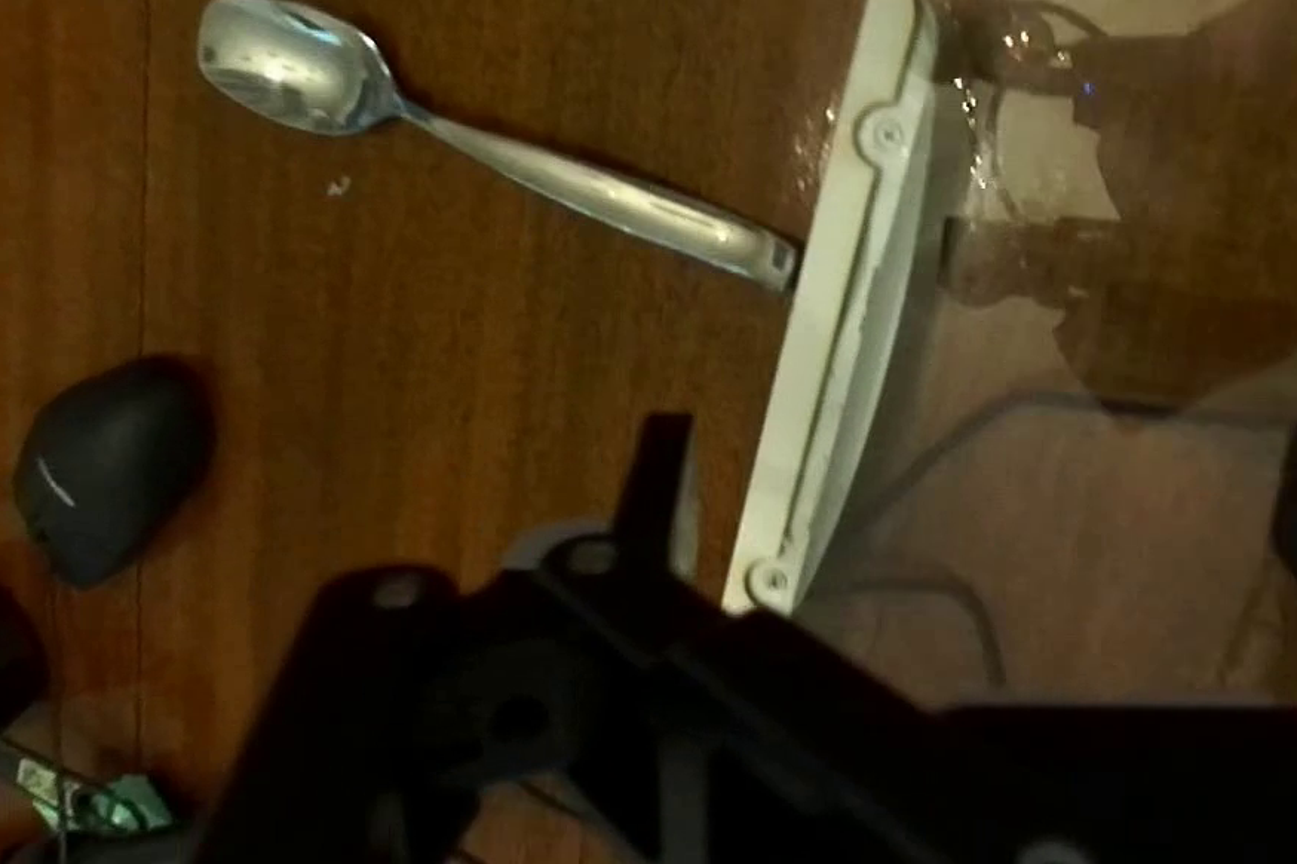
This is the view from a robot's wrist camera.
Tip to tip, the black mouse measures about 84 mm.
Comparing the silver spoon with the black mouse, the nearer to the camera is the silver spoon.
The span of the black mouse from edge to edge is 59 mm.
